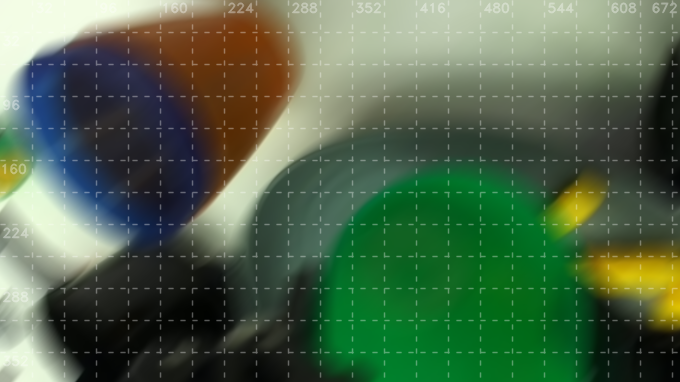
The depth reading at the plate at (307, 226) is 29.6 cm.
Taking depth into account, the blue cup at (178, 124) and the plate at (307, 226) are 11.8 cm apart.
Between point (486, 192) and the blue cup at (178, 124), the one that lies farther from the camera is the blue cup at (178, 124).
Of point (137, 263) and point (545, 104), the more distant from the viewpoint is point (137, 263).
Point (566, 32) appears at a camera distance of 20.2 cm.
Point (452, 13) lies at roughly 21.5 cm from the camera.
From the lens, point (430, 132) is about 21.9 cm away.
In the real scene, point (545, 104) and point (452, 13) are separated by 4.8 cm, point to point.
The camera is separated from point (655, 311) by 22.7 cm.
